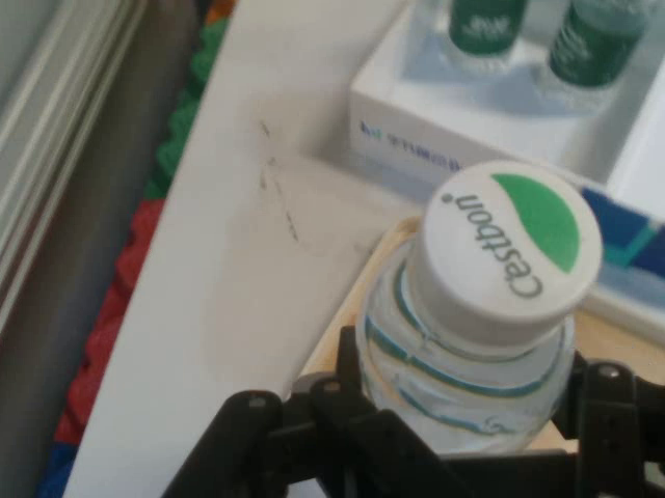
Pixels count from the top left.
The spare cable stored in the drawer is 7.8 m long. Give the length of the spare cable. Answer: 7.8 m
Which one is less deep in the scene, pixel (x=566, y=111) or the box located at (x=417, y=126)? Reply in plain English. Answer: Should be the box located at (x=417, y=126).
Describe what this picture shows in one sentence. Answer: A black gripper is around a clear bottle with a white Cestbon cap above a pale surface, with green-labelled bottles in a white box behind it.
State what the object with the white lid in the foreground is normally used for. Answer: It is a bottle, normally used for holding drinking water.
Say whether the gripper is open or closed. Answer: Partly open, around a bottle
